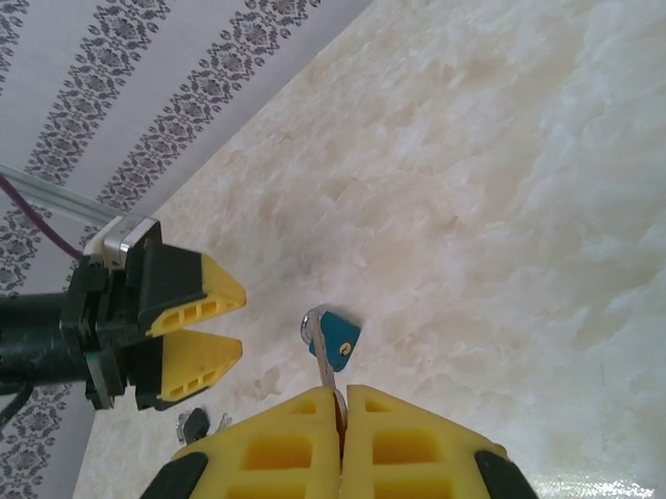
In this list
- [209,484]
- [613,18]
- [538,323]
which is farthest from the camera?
[613,18]

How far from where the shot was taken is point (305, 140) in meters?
0.489

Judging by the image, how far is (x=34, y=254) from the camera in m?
0.799

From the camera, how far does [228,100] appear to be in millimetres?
648

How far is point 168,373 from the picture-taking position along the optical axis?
280 millimetres

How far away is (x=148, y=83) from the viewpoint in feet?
2.048

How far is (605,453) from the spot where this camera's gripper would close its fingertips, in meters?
0.156

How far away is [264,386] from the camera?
14.91 inches

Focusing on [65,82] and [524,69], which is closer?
[524,69]

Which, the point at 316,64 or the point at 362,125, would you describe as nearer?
the point at 362,125

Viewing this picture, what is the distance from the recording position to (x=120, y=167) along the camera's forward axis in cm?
79.1

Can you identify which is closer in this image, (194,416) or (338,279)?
(338,279)

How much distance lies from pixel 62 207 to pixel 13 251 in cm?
12.9

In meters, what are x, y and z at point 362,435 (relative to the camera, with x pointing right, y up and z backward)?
(0.005, -0.031, -0.069)

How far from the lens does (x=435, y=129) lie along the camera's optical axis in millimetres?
330

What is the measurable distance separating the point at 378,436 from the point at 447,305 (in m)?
0.206

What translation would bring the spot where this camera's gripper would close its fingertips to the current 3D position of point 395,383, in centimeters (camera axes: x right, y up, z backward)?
(4.1, -5.1, -18.0)

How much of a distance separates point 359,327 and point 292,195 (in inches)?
8.02

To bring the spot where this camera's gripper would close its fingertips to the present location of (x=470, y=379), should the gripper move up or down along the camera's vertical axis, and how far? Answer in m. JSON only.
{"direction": "down", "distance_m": 0.038}

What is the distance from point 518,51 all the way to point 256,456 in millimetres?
325

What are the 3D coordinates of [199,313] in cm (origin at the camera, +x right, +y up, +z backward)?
(-8.0, -3.6, -24.5)

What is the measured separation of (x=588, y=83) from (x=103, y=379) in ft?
1.116

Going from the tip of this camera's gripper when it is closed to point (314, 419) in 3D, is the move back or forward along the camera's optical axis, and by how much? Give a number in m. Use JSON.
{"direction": "back", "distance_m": 0.020}

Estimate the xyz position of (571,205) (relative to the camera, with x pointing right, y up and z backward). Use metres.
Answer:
(0.134, 0.027, -0.227)

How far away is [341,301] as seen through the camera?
0.341 m

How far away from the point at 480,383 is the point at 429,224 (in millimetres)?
119

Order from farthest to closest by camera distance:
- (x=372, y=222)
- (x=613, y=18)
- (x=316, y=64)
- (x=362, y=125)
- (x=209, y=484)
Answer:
(x=316, y=64), (x=362, y=125), (x=372, y=222), (x=613, y=18), (x=209, y=484)
